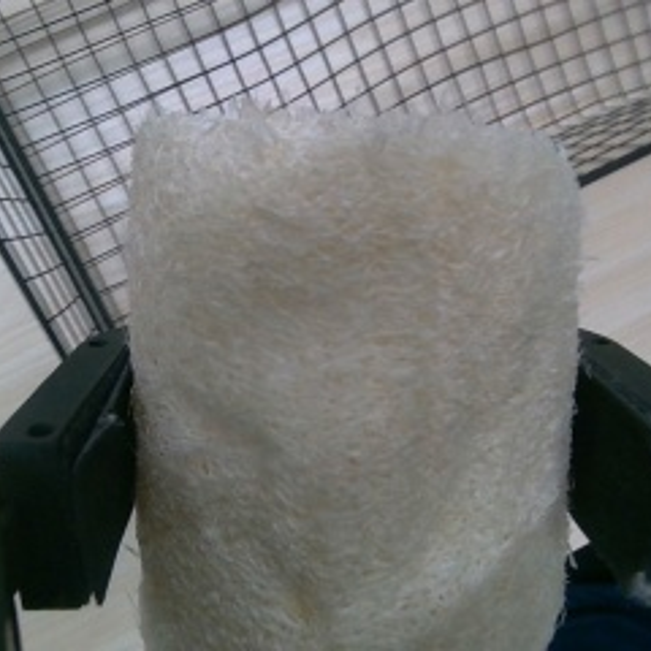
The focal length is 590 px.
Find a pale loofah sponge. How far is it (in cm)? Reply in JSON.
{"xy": [353, 248], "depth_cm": 6.5}
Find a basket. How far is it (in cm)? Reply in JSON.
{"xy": [33, 77], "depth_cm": 23.0}
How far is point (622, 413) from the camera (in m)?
0.07
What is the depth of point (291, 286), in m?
0.07
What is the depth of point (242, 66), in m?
0.25
